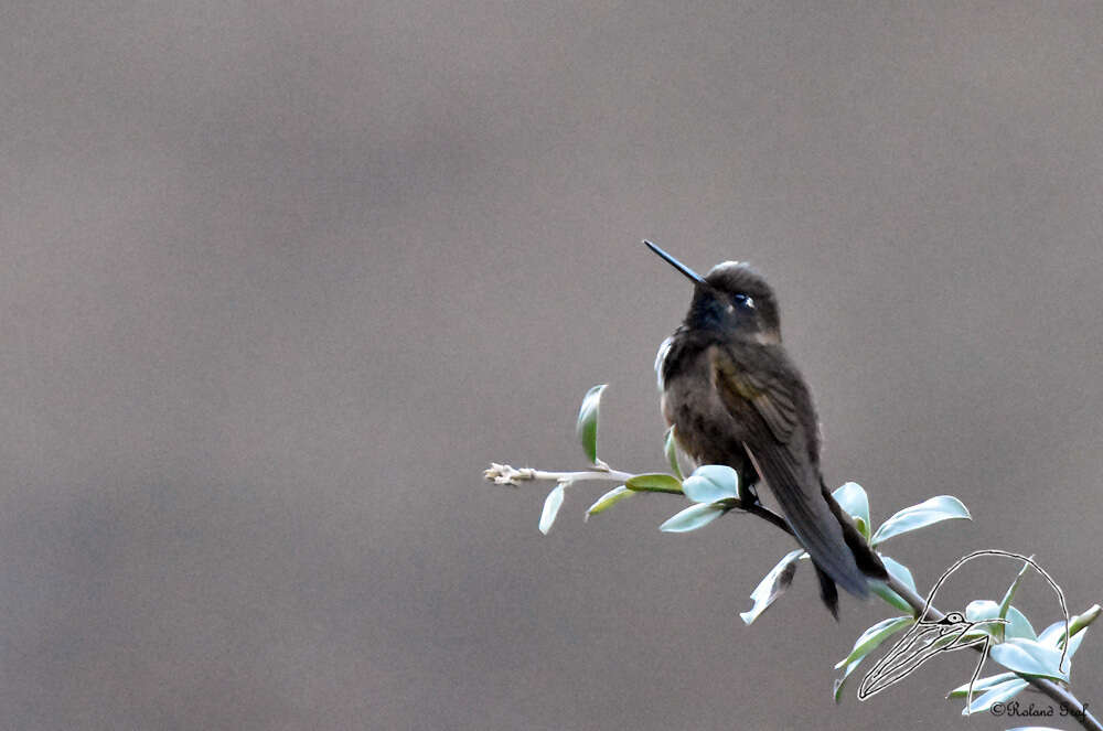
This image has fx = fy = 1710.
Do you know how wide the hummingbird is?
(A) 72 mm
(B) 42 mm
B
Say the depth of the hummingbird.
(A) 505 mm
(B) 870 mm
A
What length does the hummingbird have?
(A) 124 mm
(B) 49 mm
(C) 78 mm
A
